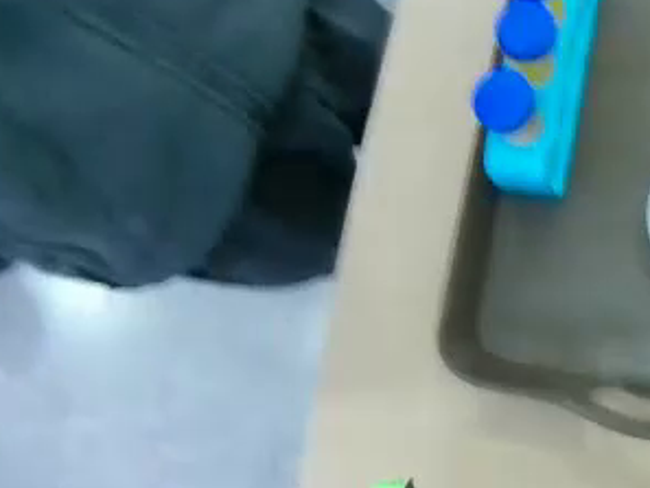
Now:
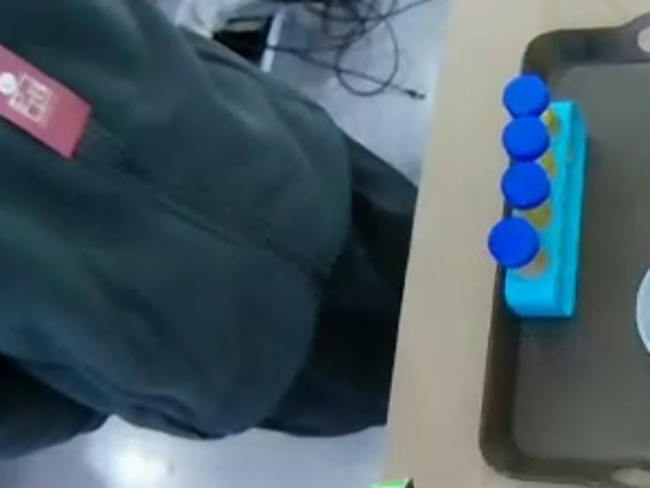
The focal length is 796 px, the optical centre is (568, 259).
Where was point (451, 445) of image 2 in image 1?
[402, 333]
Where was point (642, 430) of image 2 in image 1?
[631, 344]
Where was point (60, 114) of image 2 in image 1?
out of view
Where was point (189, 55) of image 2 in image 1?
out of view
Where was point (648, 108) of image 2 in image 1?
out of view
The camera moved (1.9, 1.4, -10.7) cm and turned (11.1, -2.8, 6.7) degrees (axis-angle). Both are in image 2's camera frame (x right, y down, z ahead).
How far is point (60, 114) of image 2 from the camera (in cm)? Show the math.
In image 1: out of view, so can't triangulate
Depth by eye ≈ 45.3 cm
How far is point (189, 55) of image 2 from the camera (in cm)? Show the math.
In image 1: out of view, so can't triangulate
Depth by eye ≈ 57.3 cm
